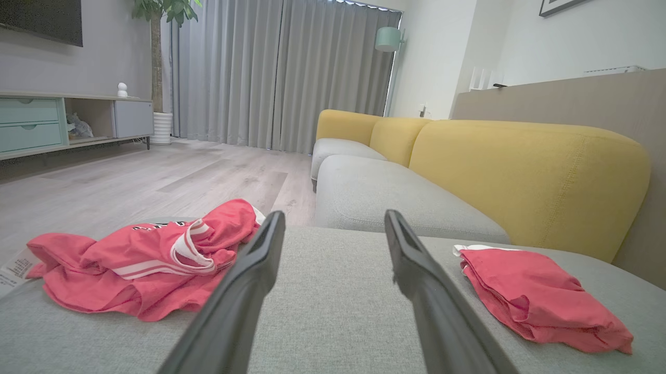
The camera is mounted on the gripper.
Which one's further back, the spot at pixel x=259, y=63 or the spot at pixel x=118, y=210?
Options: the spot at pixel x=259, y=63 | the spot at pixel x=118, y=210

the spot at pixel x=259, y=63

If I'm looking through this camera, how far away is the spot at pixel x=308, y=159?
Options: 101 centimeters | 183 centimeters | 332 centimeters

332 centimeters

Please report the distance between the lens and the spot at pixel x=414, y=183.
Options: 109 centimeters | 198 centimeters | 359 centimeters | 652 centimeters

109 centimeters

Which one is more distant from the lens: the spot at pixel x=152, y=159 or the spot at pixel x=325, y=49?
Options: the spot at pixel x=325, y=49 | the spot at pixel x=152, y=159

the spot at pixel x=325, y=49

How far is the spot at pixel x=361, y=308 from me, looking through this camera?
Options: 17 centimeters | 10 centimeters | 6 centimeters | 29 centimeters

29 centimeters

